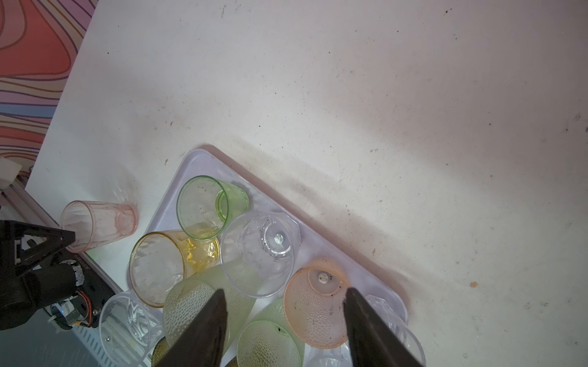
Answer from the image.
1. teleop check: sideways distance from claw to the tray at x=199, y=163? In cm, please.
Left 14.5cm.
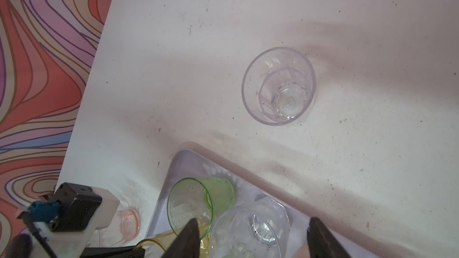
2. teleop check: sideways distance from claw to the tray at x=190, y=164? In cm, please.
Left 11.6cm.
